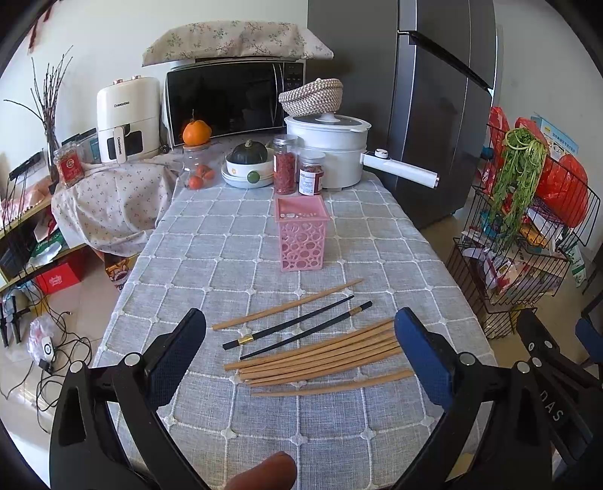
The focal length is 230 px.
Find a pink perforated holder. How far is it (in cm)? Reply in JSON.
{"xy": [302, 218], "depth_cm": 32.0}
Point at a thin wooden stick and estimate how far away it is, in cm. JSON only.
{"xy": [279, 308], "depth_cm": 31.6}
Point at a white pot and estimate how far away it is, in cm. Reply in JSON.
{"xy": [335, 135], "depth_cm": 49.9}
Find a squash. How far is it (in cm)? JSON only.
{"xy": [250, 152], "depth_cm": 57.7}
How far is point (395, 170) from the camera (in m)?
0.53
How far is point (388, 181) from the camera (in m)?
0.73
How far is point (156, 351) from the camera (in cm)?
6.9
